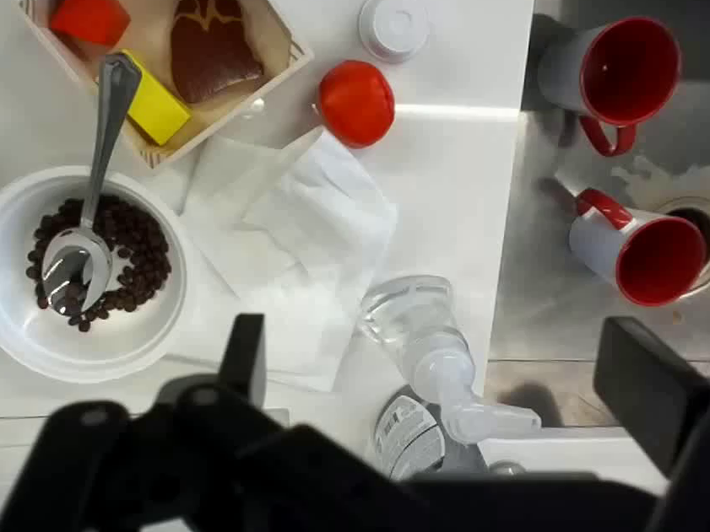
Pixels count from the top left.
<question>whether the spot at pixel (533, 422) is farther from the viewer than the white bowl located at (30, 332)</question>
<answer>no</answer>
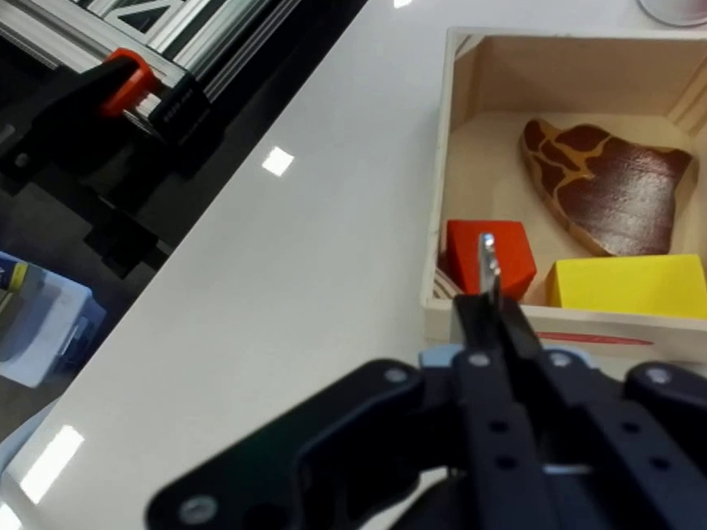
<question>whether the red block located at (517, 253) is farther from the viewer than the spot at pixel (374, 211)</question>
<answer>no</answer>
